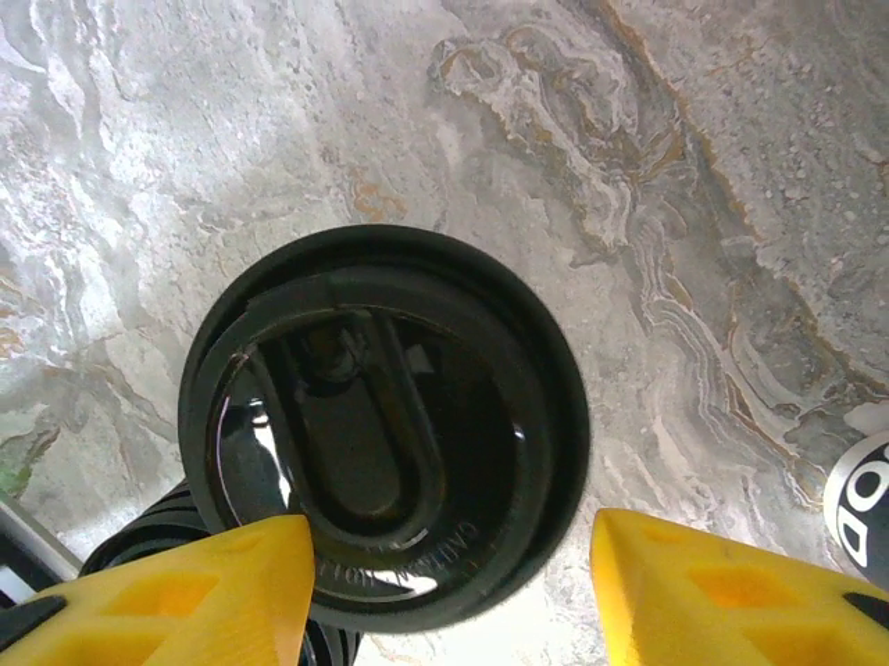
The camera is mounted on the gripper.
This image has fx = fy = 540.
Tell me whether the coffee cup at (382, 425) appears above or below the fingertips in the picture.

Above

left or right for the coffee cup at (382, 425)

Left

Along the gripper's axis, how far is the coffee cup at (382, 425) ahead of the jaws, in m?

0.014 m

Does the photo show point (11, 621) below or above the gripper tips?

Below

